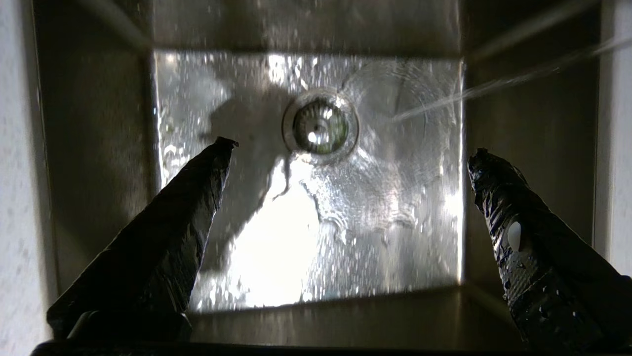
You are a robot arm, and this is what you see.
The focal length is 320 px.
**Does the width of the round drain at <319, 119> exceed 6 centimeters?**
yes

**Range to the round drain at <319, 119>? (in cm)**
48.5 centimeters

